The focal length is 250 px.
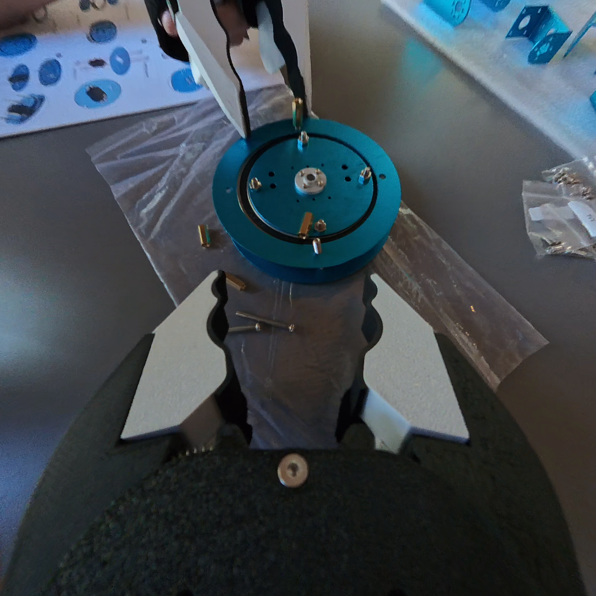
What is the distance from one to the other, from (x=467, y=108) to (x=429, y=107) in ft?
0.112

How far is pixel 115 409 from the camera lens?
65 millimetres

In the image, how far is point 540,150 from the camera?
205 millimetres

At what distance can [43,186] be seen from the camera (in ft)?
0.622

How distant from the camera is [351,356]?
5.86 inches

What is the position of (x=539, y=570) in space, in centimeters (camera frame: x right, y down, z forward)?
(4.0, 4.5, 4.1)

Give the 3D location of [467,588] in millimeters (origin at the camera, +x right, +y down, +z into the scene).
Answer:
(25, 43, 37)

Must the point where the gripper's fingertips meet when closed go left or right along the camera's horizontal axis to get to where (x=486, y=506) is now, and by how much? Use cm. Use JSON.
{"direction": "right", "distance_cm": 3.7}

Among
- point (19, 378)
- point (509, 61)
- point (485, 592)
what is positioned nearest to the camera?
point (485, 592)

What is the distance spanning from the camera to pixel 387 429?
0.217ft

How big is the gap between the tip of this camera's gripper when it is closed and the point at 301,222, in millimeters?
31

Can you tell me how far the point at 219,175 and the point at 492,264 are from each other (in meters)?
0.192

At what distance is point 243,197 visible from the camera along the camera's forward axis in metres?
0.159

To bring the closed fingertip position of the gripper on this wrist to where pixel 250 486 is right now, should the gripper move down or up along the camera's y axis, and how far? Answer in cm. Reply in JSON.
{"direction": "down", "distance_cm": 5.1}

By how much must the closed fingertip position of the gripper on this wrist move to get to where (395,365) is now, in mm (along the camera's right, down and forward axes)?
(31, 36, -75)

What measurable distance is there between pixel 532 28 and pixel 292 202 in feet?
1.045

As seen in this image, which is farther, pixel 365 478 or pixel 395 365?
pixel 395 365

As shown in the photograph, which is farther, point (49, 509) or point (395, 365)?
point (395, 365)

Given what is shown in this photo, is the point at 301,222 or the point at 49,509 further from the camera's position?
the point at 301,222

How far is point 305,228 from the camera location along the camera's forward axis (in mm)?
143

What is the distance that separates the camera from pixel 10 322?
6.07 inches

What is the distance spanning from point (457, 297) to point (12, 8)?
48.2 centimetres

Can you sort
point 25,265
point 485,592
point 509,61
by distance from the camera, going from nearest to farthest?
point 485,592, point 25,265, point 509,61

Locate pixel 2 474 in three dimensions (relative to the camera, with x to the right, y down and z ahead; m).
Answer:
(-0.151, 0.090, 0.127)

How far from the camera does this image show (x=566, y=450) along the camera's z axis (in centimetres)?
13.3

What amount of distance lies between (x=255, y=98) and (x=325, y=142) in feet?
0.343

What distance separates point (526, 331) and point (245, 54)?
335 mm
